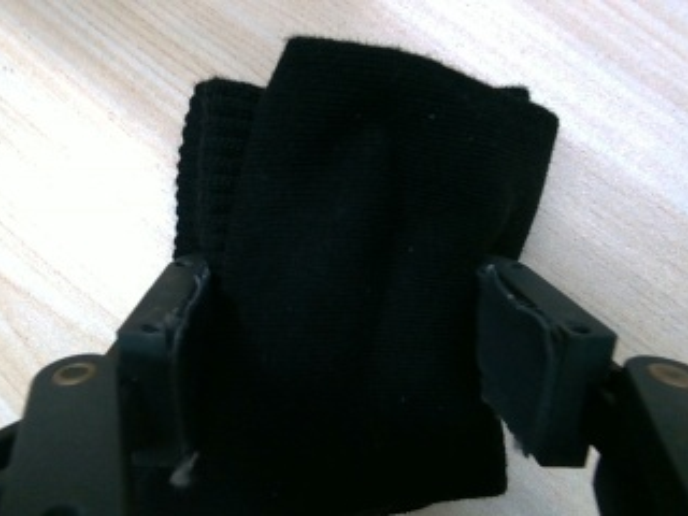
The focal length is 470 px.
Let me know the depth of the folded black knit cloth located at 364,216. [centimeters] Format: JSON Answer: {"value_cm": 8.9}
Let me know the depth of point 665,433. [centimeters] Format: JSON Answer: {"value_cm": 5.9}
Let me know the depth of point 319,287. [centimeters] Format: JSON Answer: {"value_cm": 8.8}
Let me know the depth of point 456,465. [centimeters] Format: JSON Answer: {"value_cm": 9.2}
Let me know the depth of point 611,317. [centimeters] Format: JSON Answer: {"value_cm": 11.5}
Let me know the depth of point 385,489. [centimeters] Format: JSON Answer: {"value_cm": 9.3}
